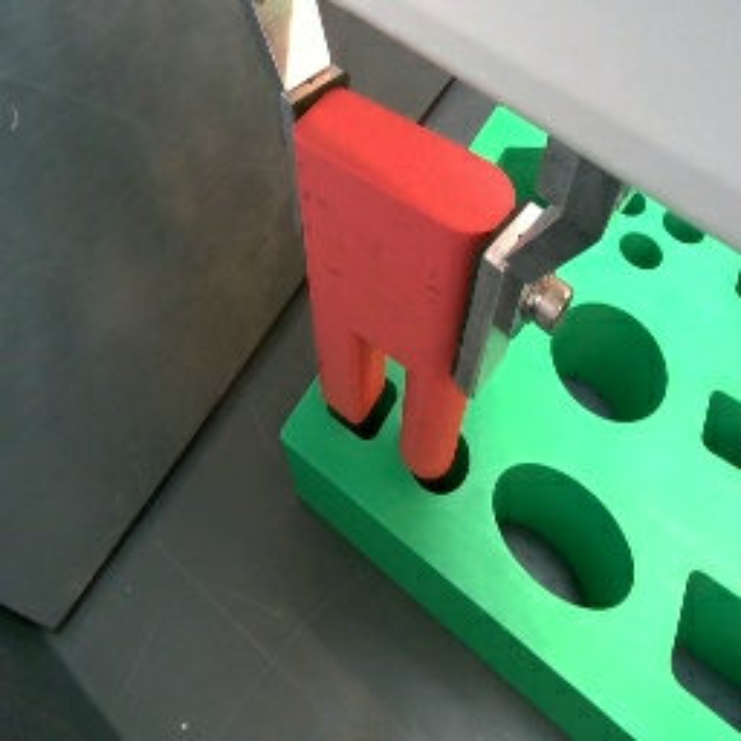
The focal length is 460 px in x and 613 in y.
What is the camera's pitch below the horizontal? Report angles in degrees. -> 54
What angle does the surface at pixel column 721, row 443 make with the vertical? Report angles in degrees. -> 4
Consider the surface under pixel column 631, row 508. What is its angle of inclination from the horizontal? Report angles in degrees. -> 1
